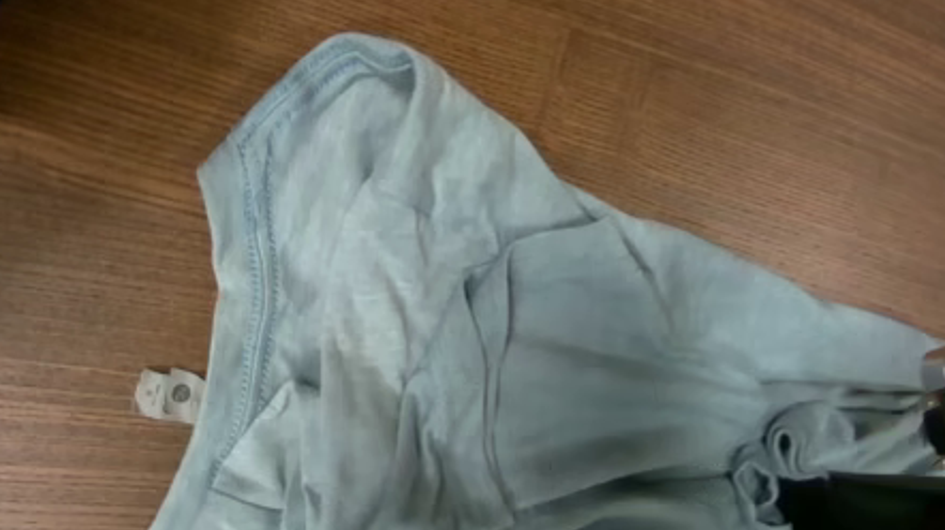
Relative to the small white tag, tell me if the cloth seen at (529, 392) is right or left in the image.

right

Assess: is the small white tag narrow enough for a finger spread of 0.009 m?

Nope.

